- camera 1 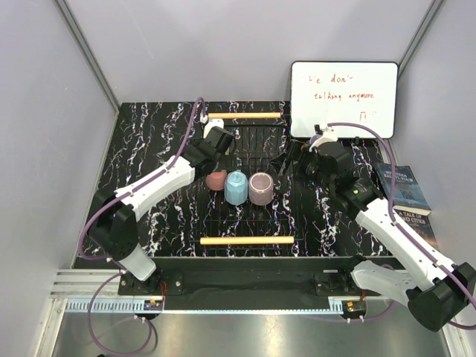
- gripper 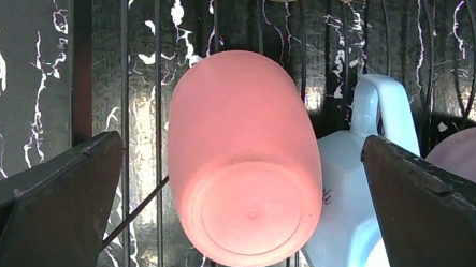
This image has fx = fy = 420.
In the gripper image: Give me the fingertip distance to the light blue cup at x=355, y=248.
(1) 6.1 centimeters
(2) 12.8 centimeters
(1)
